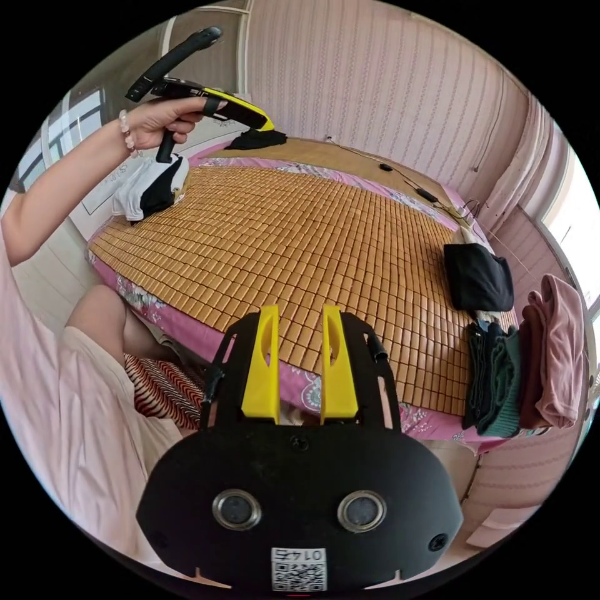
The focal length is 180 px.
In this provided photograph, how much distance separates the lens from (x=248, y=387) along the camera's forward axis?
0.067m

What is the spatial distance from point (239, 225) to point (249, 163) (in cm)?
68.2

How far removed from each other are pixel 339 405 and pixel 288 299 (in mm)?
328

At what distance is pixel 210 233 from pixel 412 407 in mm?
694

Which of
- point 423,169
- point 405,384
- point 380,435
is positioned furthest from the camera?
point 423,169

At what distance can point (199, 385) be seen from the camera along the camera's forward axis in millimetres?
426

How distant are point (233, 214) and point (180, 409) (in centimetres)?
58.6

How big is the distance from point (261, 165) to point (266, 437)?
114.9cm

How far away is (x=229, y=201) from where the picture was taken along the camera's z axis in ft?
1.871

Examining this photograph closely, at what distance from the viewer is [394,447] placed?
41 mm

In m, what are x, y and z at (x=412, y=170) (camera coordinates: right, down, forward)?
(1.039, -1.267, 1.147)

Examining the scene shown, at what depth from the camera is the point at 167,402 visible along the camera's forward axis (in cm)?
26.8

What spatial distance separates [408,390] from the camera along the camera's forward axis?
0.299 metres

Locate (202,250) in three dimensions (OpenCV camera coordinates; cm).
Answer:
(-28.1, -15.7, 43.6)

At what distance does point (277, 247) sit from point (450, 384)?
1.859ft

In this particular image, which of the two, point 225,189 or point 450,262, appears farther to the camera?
point 225,189

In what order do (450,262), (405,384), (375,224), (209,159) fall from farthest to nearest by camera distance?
1. (209,159)
2. (375,224)
3. (450,262)
4. (405,384)

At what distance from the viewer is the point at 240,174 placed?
0.715m

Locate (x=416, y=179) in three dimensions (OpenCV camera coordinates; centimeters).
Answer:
(92.3, -102.4, 100.5)

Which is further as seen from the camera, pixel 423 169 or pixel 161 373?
pixel 423 169

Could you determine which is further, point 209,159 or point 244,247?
point 209,159

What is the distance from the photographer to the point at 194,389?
0.388 m

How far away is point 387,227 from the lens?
1.827 ft
